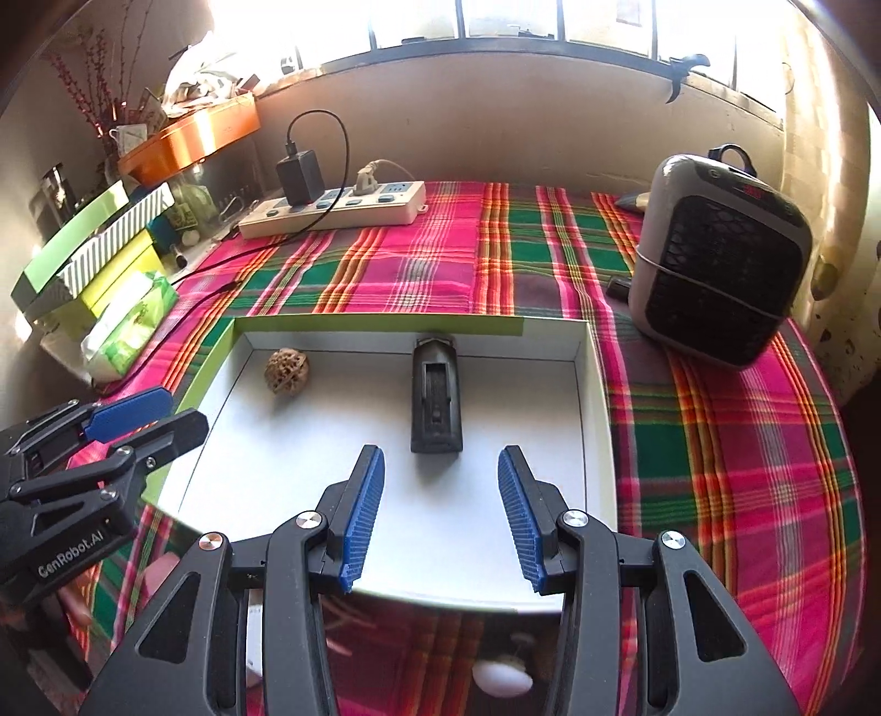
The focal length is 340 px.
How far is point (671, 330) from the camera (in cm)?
18.5
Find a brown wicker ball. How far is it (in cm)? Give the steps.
Pixel: (286, 374)
Endpoints: (284, 392), (289, 348)
Size in pixels = √((289 − 284)² + (392 − 348)²) = 44 px
Actual size ≈ 2.7 cm
Distance from the camera = focal length × actual size ÷ size in pixels = 340 × 2.7 ÷ 44 = 20.9 cm
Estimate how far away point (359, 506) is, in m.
0.082
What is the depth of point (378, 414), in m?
0.194
